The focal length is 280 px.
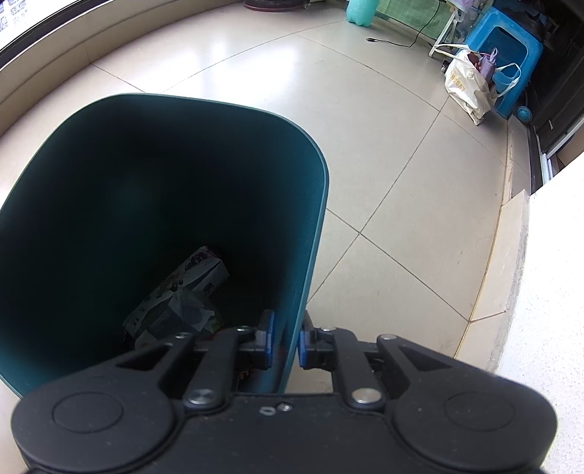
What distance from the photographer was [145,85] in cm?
55.5

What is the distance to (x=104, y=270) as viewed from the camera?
0.24m

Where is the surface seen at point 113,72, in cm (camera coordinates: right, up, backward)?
(-52.1, 48.9, -57.4)

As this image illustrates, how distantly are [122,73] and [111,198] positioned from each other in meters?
0.64

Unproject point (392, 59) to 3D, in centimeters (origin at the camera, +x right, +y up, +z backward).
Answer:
(34.5, 62.1, -77.2)

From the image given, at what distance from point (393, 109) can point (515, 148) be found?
45.5 centimetres

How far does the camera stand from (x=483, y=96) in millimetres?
625

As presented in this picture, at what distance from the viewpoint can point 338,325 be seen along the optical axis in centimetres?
37.7

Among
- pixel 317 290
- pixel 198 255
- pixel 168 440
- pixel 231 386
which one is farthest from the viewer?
pixel 317 290

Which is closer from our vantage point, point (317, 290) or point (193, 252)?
point (193, 252)

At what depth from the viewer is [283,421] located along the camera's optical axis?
0.05m

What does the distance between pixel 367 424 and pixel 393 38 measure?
1.29m

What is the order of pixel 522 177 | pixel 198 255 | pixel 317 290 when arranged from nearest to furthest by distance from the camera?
pixel 198 255
pixel 317 290
pixel 522 177

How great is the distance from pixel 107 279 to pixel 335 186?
0.39 metres

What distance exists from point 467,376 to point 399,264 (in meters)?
0.40

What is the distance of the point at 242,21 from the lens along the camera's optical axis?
0.77m

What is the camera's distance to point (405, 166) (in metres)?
0.54

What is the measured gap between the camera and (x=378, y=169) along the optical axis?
0.52 meters

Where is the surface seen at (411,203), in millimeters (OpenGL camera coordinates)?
(228, 65, -493)

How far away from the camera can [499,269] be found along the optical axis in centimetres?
40.0

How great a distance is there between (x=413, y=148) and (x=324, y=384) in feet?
1.71

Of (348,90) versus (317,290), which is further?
(348,90)

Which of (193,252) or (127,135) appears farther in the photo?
(193,252)
